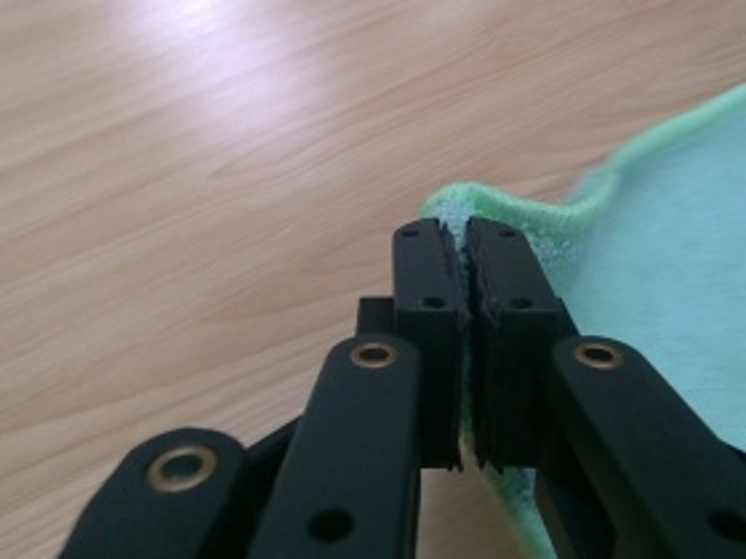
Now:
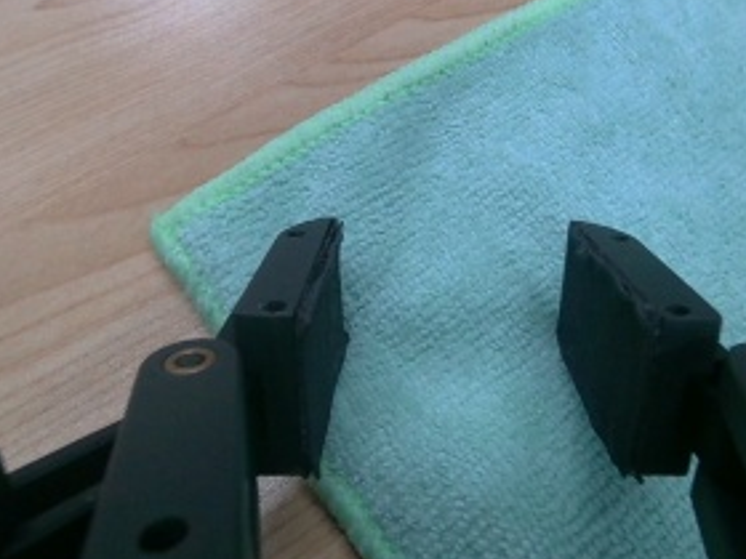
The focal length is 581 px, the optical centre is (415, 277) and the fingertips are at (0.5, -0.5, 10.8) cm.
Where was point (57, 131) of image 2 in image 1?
[224, 259]
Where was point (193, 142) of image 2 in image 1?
[313, 270]
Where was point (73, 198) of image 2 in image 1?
[236, 304]
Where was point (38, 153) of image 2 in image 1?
[212, 273]
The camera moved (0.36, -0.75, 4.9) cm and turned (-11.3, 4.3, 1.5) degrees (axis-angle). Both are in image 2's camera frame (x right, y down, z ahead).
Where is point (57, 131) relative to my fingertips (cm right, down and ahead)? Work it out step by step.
Same point in image 1: (224, 259)
Lens distortion: small
With the camera's turn undone = (224, 259) rotated by (11.3, -4.3, -1.5) degrees = (167, 146)
Shift in x = 167 − 57 = 110 px
Pixels from centre = 167 − 415 = -248 px
Depth = (focal length × move right − pixels from centre × move ahead) / shift = (581 × 0.36 − (-248) × 4.9) / 110 = (209.16 − (-1215.2)) / 110 = 1424.36 / 110 = 12.9 cm
Right of the camera = (x − centre x) × depth / focal length = (57 − 415) × 12.9 / 581 = -7.9 cm
Down from the camera = (y − centre y) × depth / focal length = (131 − 277) × 12.9 / 581 = -3.2 cm
From the fingertips = (right, down, depth) − fingertips = (-7.9, -3.2, 12.9) − (0.5, -0.5, 10.8) = (-8.4, -2.7, 2.1) cm
Between the fingers? no
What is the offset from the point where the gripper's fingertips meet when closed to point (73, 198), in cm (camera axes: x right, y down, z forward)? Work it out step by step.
Same point in image 1: (236, 304)
Lens distortion: small
With the camera's turn undone = (236, 304) rotated by (11.3, -4.3, -1.5) degrees = (184, 193)
Shift in x = 184 − 73 = 111 px
Pixels from centre = 184 − 415 = -231 px
Depth = (focal length × move right − pixels from centre × move ahead) / shift = (581 × 0.36 − (-231) × 4.9) / 111 = (209.16 − (-1131.9)) / 111 = 1341.06 / 111 = 12.1 cm
Right of the camera = (x − centre x) × depth / focal length = (73 − 415) × 12.1 / 581 = -7.1 cm
Down from the camera = (y − centre y) × depth / focal length = (198 − 277) × 12.1 / 581 = -1.6 cm
From the fingertips = (right, down, depth) − fingertips = (-7.1, -1.6, 12.1) − (0.5, -0.5, 10.8) = (-7.6, -1.1, 1.3) cm
Between the fingers? no
